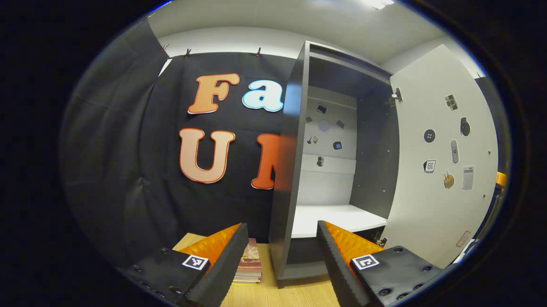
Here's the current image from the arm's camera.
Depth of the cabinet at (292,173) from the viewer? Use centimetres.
~34.8cm
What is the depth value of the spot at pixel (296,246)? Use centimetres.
~53.0cm
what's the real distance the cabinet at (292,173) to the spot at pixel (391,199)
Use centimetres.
~38.2cm
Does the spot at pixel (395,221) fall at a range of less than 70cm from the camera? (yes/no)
yes
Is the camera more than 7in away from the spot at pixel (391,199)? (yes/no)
yes
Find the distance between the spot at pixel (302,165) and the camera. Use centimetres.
~60.5cm
